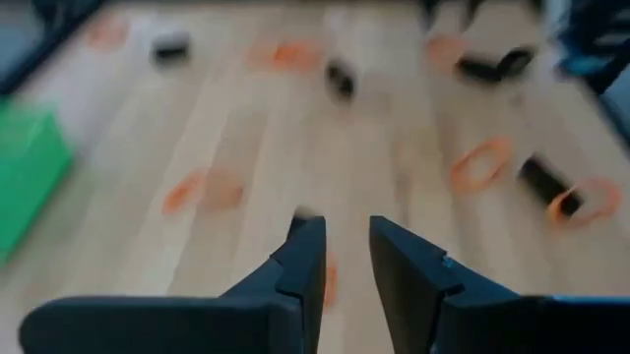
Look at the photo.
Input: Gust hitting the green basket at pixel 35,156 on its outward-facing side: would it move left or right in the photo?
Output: right
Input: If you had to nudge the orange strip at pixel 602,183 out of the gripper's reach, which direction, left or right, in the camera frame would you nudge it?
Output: right
